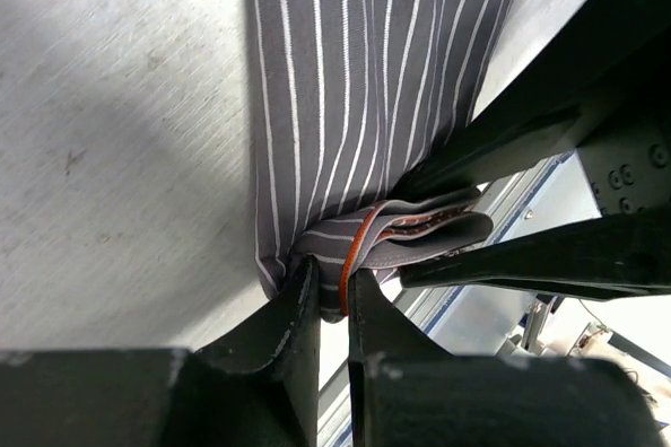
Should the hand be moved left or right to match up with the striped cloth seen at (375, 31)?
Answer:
Right
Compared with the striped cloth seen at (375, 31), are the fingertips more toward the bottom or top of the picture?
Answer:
Bottom
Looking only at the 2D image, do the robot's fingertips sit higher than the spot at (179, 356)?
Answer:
Yes
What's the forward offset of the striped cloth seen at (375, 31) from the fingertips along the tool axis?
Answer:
About 3.4 cm
